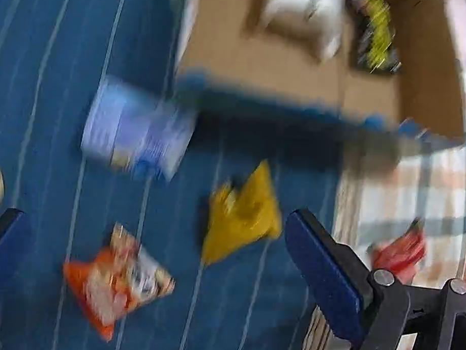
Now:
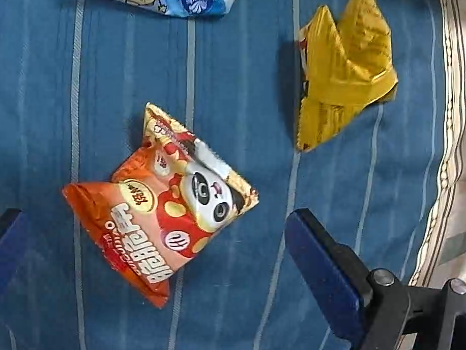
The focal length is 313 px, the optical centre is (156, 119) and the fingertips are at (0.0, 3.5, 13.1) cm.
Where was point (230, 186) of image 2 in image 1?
[156, 275]
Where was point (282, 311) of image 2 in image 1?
out of view
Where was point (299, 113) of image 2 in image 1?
[205, 242]
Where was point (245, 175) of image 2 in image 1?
[168, 271]
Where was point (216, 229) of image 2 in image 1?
[142, 298]
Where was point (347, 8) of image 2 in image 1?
[247, 181]
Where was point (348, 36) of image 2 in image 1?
[244, 199]
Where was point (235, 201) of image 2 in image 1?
[157, 284]
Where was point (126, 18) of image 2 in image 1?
[110, 173]
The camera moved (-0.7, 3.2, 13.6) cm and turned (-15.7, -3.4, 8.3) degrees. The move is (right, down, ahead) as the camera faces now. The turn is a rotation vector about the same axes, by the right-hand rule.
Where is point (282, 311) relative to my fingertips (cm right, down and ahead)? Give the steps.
Same point in image 1: out of view, so can't triangulate
Estimated depth ≈ 18.5 cm
Right of the camera ≈ 9.2 cm
Down from the camera ≈ 14.1 cm
From the fingertips = (right, down, depth) - fingertips = (9.2, 14.1, 18.5) - (0.0, 3.5, 13.1) = (9.2, 10.6, 5.4) cm
Between the fingers? no
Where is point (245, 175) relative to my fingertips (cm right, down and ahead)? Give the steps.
Same point in image 1: (168, 271)
Lens distortion: significant, but it mostly cancels in the depth
Without the rotation = (168, 271) rotated by (15.7, 3.4, -8.3) degrees = (199, 172)
Disparity in x = 199 - 245 = -46 px
Pixels from centre = 199 - 156 = 43 px
Depth = (focal length * move right - pixels from centre * move ahead) / disparity = (313 * (-0.7) - 43 * 13.6) / (-46) = (-219.1 - 584.8) / (-46) = -803.9 / (-46) = 17.5 cm
Right of the camera ≈ 5.2 cm
Down from the camera ≈ 3.2 cm
From the fingertips = (right, down, depth) - fingertips = (5.2, 3.2, 17.5) - (0.0, 3.5, 13.1) = (5.2, -0.3, 4.4) cm
Between the fingers? no
